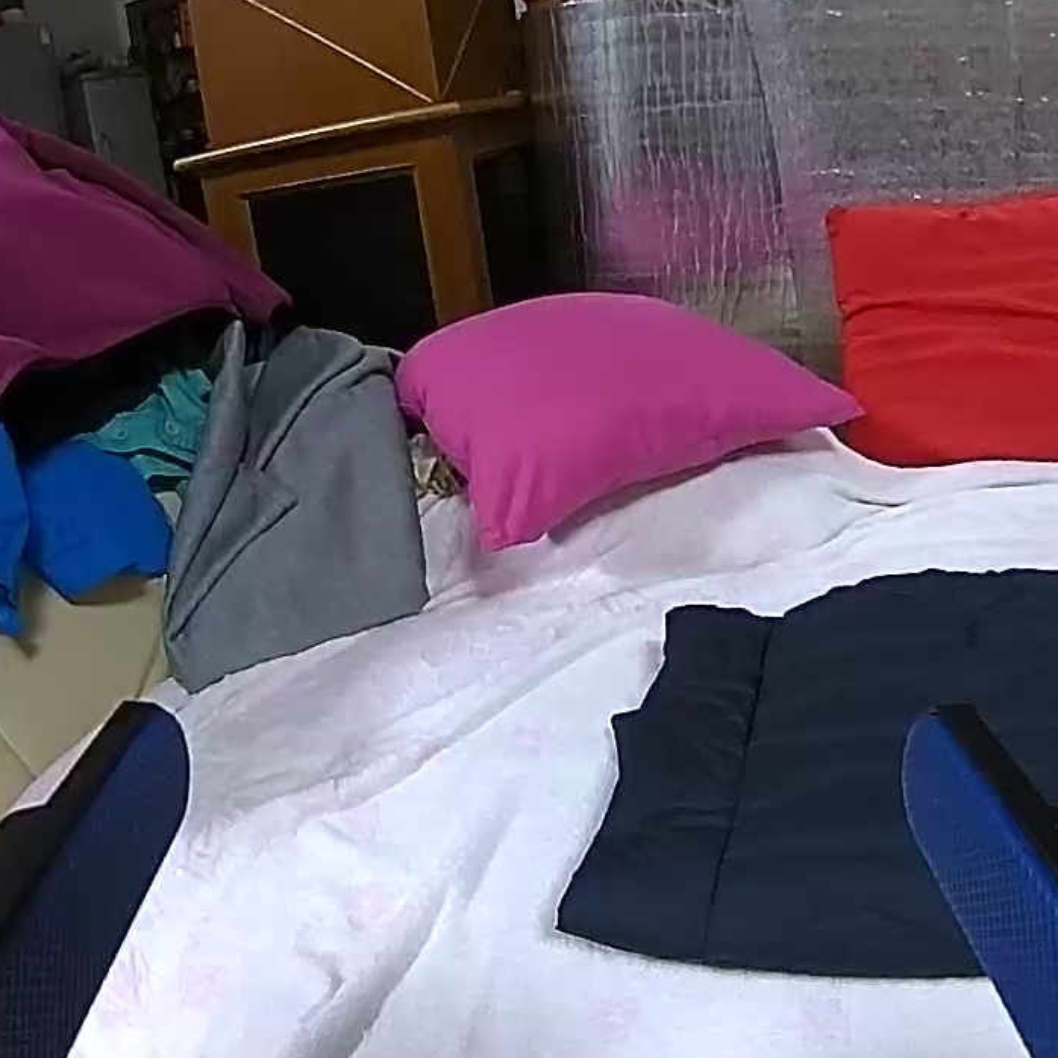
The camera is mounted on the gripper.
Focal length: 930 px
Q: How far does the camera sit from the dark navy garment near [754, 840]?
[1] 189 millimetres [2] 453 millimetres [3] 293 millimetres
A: [2]
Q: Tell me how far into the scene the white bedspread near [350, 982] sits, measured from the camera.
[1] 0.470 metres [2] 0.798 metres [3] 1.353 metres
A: [1]
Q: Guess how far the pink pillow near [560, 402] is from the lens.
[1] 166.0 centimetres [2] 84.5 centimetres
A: [2]
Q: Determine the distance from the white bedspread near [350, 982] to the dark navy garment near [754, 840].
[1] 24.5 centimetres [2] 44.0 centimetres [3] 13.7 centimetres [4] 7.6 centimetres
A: [1]
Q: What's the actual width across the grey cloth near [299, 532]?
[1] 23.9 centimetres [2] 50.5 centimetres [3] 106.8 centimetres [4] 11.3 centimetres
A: [1]
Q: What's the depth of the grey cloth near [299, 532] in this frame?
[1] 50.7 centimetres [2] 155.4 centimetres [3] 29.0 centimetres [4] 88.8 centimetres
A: [4]
